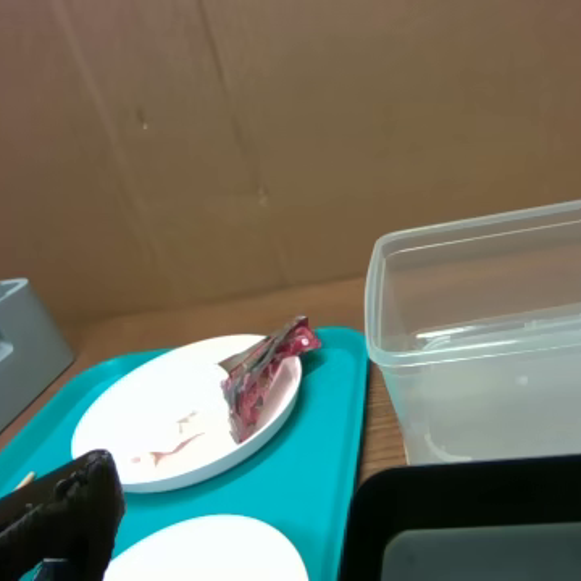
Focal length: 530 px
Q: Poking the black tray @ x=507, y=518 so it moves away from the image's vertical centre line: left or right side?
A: left
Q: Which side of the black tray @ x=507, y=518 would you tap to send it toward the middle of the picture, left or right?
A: right
